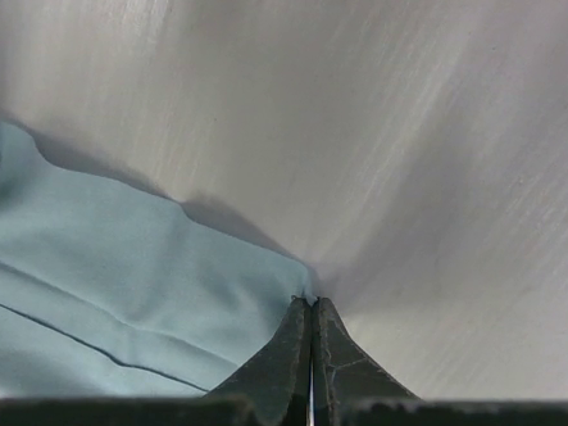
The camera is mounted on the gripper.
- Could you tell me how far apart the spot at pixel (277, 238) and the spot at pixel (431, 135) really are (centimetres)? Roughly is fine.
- About 5 cm apart.
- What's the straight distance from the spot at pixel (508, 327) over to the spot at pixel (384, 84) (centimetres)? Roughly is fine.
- About 8 cm, straight-line.
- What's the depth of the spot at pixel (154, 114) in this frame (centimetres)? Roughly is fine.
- About 14 cm from the camera.
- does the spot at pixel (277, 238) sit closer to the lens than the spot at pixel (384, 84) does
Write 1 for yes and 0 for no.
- 0
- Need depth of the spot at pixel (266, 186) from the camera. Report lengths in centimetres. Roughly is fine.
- 14 cm, roughly.
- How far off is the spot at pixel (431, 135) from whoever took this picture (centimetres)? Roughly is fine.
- About 12 cm.
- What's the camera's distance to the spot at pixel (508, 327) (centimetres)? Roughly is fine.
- 14 cm or so.
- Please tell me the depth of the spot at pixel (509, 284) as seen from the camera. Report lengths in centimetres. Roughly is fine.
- 13 cm or so.
